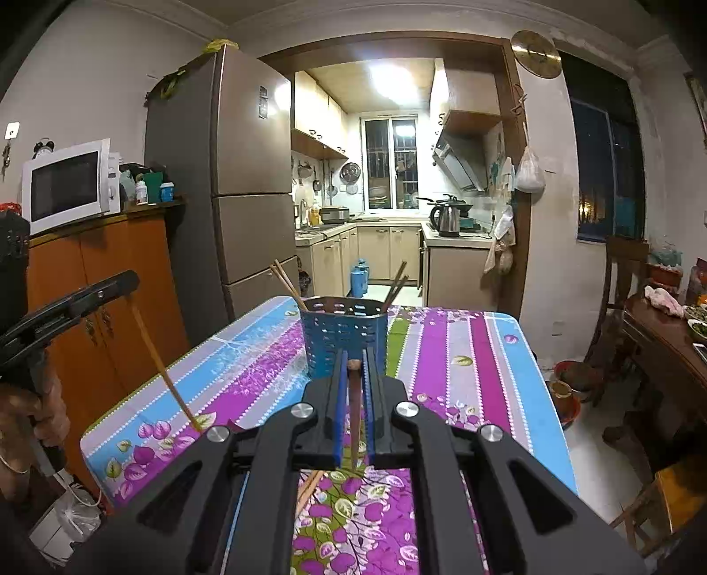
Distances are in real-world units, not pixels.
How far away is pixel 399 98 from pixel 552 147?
2238mm

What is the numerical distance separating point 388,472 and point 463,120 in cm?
206.6

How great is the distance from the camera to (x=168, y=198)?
2.786ft

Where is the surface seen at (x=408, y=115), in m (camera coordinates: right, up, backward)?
(0.714, 2.385, -3.051)

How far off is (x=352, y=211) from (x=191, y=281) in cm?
283.9

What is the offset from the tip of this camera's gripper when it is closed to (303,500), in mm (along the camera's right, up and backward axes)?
(-62, -208, -116)

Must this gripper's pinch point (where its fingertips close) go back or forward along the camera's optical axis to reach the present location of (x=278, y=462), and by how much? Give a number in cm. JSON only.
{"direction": "back", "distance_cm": 7.4}

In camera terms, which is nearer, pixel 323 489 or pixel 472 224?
pixel 323 489

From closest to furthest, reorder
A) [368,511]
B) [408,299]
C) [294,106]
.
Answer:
[368,511] → [294,106] → [408,299]

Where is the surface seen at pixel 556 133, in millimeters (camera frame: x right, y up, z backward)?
(1157, 916, -1030)

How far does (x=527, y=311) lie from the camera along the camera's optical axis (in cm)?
140.2

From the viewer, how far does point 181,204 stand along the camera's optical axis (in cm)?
91.7

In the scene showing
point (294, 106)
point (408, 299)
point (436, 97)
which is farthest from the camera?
point (408, 299)

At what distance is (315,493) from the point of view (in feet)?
0.851

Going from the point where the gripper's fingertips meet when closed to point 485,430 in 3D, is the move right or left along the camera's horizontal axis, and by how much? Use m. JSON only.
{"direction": "right", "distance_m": 0.036}

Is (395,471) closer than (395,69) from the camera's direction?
Yes

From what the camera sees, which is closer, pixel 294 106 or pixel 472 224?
pixel 294 106

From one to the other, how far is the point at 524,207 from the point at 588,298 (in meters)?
0.767

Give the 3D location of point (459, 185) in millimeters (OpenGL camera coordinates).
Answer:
(1103, 1132, -2553)

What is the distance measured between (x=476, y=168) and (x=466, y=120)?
20.90 inches

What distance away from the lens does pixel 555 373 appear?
133.6cm

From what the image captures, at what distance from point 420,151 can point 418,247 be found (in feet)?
4.509

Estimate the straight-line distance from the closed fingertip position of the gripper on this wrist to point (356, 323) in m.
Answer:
0.289

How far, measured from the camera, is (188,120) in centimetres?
82.1

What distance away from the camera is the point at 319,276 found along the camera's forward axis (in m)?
2.069

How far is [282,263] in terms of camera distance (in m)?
1.360

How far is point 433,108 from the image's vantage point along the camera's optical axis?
7.510 feet
